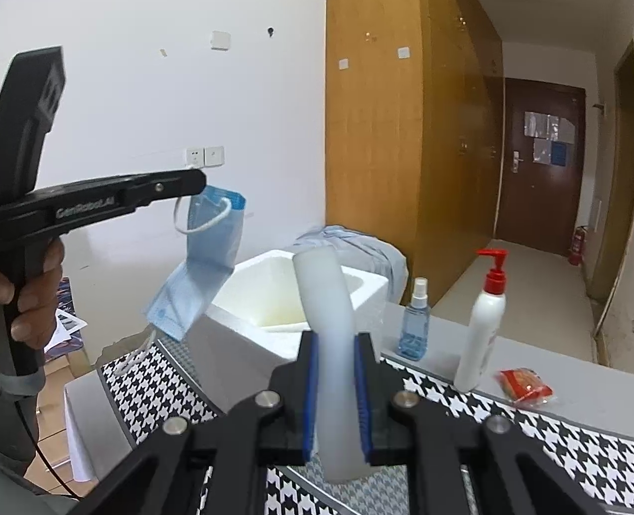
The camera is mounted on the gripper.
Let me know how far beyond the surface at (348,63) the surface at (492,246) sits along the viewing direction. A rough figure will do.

1.7m

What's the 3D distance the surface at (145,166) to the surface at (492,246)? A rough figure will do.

3.4m

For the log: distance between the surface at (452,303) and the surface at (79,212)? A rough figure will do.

2.2m

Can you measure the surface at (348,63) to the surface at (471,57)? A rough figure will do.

1.1m

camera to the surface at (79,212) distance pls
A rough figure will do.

0.1m

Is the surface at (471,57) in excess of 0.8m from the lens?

yes

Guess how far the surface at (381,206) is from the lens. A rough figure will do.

1.5m

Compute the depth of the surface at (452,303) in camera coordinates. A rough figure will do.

2.0m

